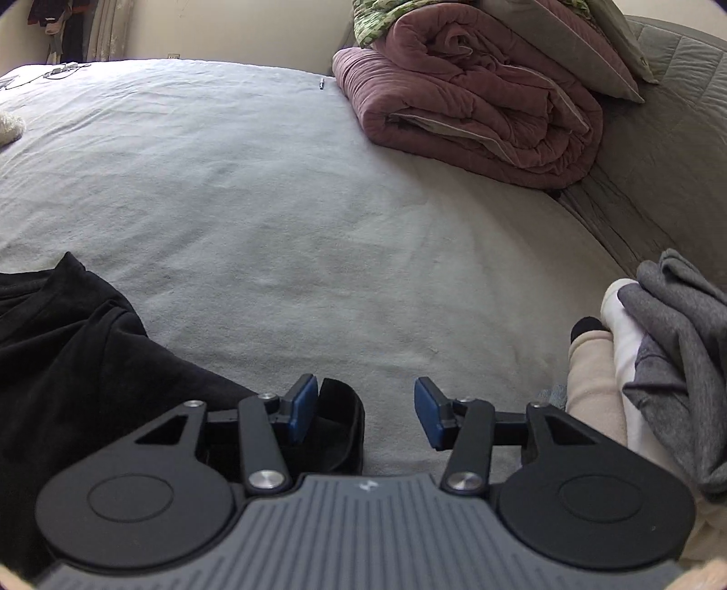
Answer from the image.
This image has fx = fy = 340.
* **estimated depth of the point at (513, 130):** 21.2 in
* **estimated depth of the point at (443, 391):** 7.7 in
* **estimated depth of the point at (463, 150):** 21.3 in
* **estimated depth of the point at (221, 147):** 13.7 in
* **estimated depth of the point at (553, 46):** 16.2 in
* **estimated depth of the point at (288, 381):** 6.8 in
